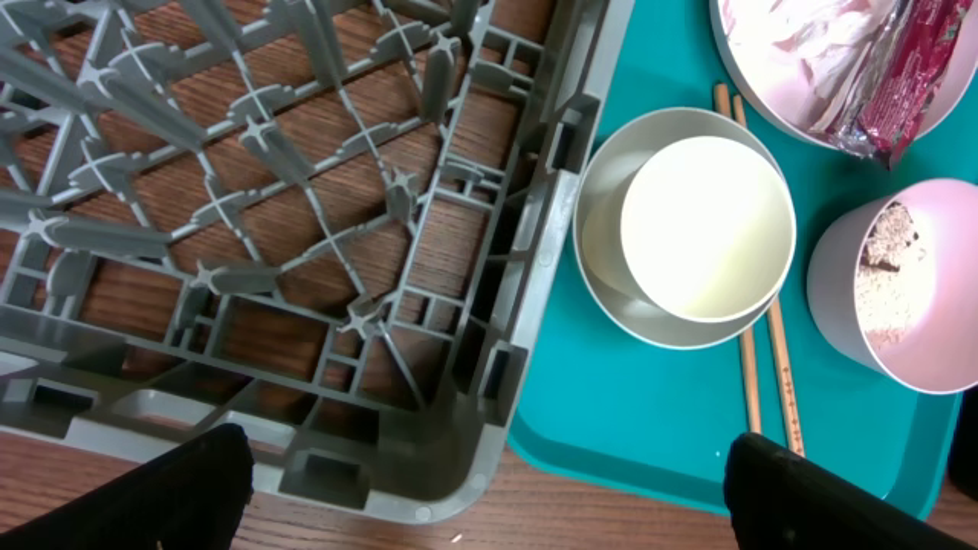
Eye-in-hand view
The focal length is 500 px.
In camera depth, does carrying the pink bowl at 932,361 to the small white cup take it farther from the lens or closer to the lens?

closer

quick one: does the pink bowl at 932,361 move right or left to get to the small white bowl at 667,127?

left

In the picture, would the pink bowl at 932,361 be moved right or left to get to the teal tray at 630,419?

left

